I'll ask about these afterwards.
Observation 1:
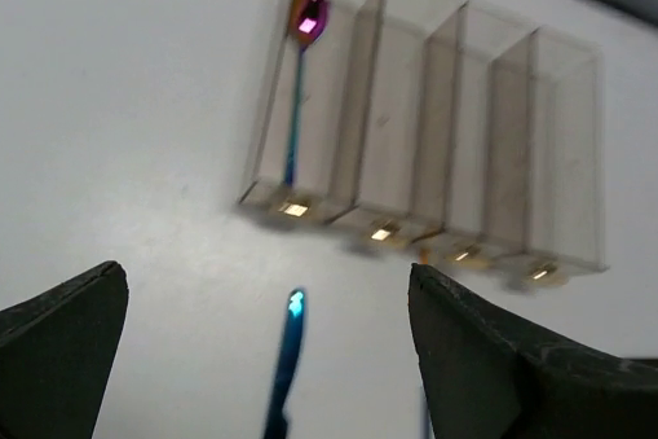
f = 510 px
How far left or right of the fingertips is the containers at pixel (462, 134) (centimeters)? 18.1 centimetres to the right
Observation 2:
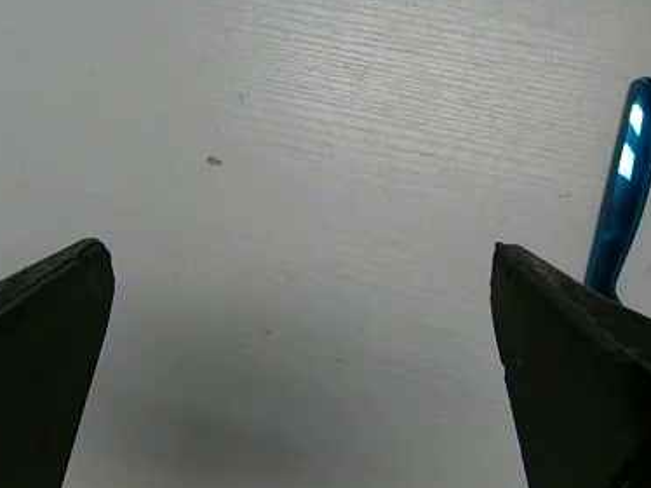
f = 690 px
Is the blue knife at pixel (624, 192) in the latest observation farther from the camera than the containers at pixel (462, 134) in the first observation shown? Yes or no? No
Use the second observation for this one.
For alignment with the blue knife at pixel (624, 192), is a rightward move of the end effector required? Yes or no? Yes
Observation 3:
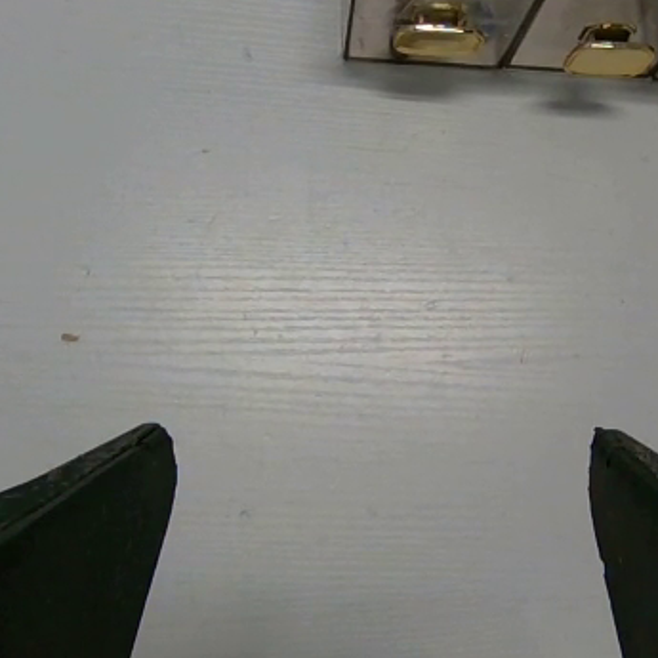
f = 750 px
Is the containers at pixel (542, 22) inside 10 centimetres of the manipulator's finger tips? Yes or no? No
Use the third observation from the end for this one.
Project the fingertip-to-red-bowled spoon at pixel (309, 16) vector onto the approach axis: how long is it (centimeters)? ~34.7 centimetres
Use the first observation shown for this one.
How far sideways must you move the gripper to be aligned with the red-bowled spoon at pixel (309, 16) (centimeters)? 2.6 centimetres to the right
